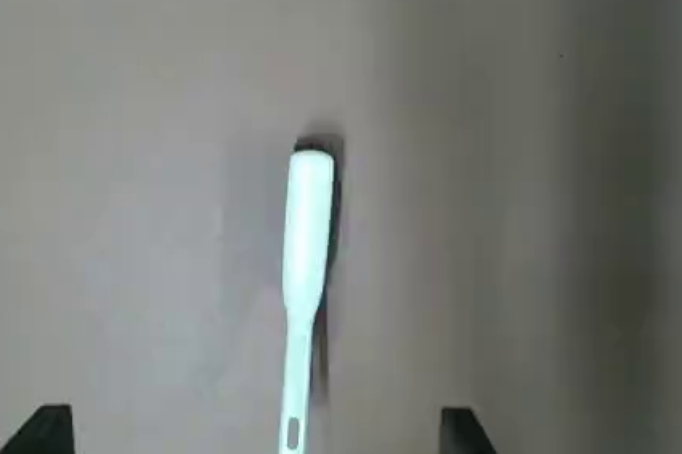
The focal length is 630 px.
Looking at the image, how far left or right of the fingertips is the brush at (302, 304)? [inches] right 0.4
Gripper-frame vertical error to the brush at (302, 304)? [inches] down 3.1
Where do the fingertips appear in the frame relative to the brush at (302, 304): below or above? below
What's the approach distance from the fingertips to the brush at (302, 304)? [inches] 15.6
